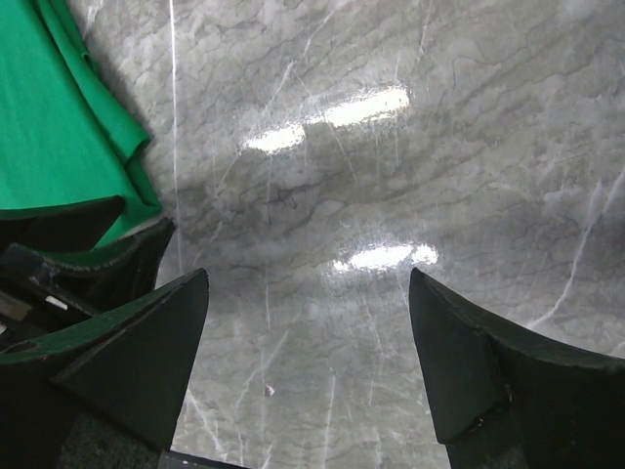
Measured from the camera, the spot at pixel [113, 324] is nine centimetres away.
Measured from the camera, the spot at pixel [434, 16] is sixteen centimetres away.
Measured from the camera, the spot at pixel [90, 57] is twenty-five centimetres away.
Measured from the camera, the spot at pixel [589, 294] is sixteen centimetres away.
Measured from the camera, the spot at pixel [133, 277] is twenty-two centimetres away.
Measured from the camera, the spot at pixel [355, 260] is twenty-one centimetres away.
